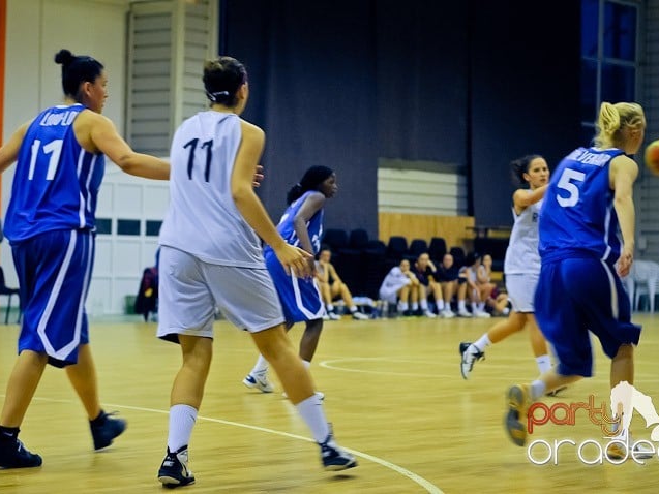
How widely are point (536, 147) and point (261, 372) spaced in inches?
731

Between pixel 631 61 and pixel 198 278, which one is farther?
pixel 631 61

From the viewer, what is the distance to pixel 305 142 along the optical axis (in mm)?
21612

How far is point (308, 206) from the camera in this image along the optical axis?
820 cm

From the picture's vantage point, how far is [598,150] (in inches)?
218

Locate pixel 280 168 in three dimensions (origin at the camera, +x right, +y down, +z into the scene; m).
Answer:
(-0.86, -1.38, 21.04)

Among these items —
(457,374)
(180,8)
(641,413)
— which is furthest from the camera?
(180,8)

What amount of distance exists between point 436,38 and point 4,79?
9.18 metres

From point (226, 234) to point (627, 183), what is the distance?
181 centimetres

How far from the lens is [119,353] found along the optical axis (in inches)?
466

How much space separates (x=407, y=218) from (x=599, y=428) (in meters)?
17.0

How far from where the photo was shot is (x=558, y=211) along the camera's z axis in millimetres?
5487

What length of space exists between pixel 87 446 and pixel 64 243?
1.15 meters

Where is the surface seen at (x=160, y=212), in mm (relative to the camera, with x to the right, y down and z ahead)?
(-2828, -581, 20014)

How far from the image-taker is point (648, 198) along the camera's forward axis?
95.4ft

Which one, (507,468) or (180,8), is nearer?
(507,468)

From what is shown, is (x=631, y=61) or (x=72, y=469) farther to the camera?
(x=631, y=61)

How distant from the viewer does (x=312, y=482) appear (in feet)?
15.7

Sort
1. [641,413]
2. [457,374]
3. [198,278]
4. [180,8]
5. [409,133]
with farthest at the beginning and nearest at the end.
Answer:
[409,133], [180,8], [457,374], [641,413], [198,278]

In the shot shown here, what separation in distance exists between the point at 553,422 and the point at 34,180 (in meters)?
3.04

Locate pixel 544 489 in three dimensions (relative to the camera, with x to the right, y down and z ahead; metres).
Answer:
(0.84, 0.95, 4.64)

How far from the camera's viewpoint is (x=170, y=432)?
467 cm

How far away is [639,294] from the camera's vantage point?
88.4 ft
